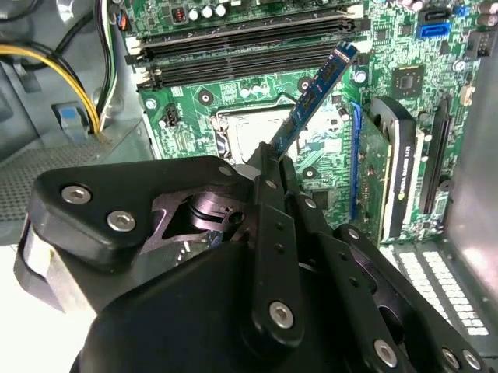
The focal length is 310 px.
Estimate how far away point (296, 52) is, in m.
0.21
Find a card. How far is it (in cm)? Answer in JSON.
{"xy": [389, 179], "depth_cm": 18.3}
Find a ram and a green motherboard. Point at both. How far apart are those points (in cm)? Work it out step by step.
Ram: at (315, 93), depth ≈ 15.2 cm
Green motherboard: at (195, 105), depth ≈ 23.9 cm
Difference in the image plane ≈ 7.6 cm
Depth difference = 23.9 − 15.2 = 8.7 cm
Total distance = √(difference in the image plane² + depth difference²) = √(7.6² + 8.7²) = 11.6 cm
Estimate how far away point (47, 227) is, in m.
0.07
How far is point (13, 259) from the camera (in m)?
0.13
